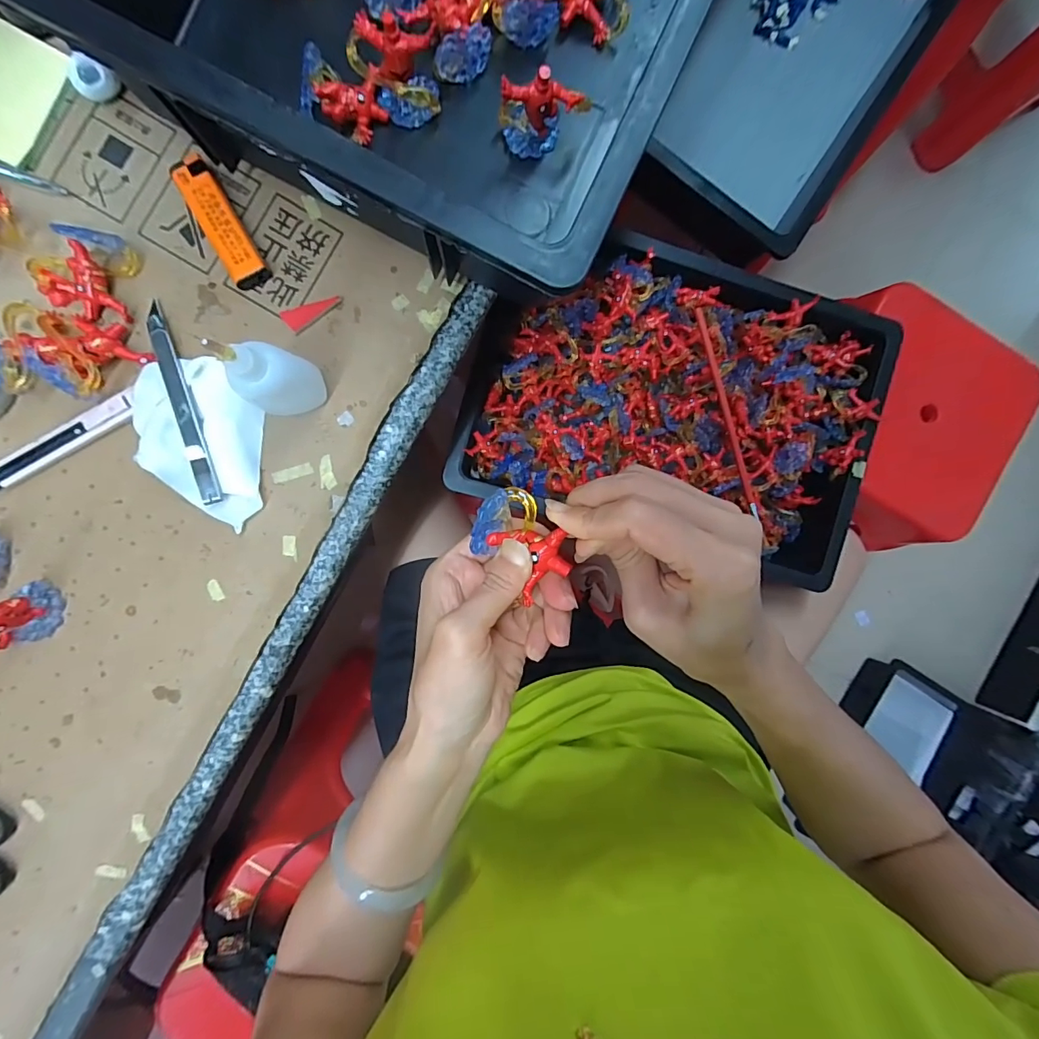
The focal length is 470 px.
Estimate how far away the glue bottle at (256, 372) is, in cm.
26.2
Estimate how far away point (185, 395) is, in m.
0.292
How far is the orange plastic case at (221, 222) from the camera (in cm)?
29.5
